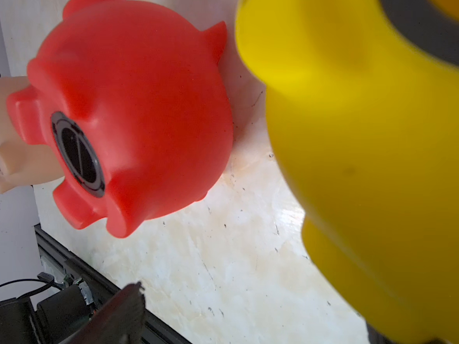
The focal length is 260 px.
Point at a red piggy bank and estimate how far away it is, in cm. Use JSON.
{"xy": [123, 101], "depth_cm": 10.8}
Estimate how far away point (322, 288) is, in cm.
16.6
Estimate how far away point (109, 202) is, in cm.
11.1
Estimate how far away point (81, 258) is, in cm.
45.1
